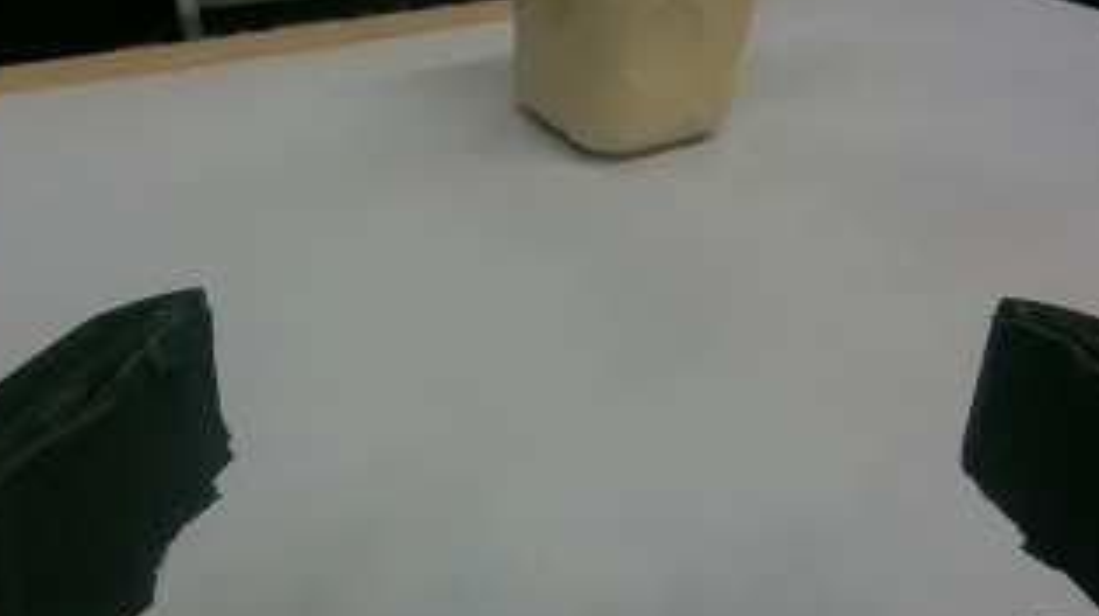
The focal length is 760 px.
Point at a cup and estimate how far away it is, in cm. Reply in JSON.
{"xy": [638, 8], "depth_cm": 28.3}
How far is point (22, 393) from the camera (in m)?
0.066
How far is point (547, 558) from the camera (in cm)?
17.5
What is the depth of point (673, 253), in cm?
27.5
